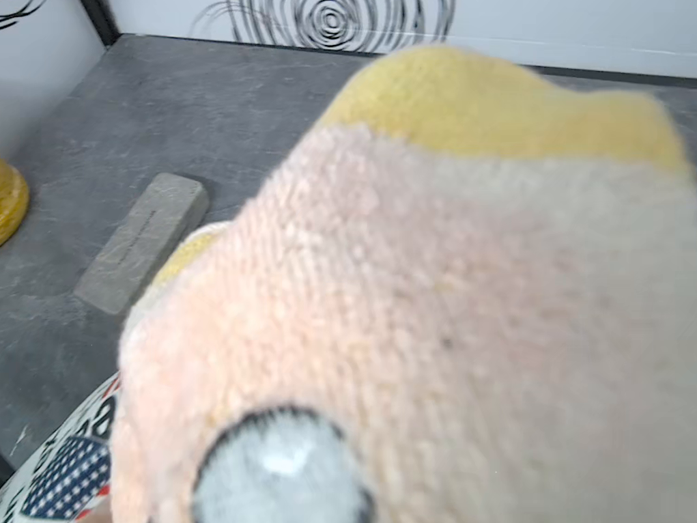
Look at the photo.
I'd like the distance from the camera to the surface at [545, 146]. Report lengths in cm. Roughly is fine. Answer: 7 cm.
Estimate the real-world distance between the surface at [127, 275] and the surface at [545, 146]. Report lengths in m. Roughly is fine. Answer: 0.42 m.
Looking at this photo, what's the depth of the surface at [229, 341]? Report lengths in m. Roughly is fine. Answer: 0.06 m.
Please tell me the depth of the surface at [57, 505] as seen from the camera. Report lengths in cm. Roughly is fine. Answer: 15 cm.
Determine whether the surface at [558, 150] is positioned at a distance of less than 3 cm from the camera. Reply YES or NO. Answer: NO.
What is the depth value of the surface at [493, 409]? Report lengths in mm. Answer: 60 mm.
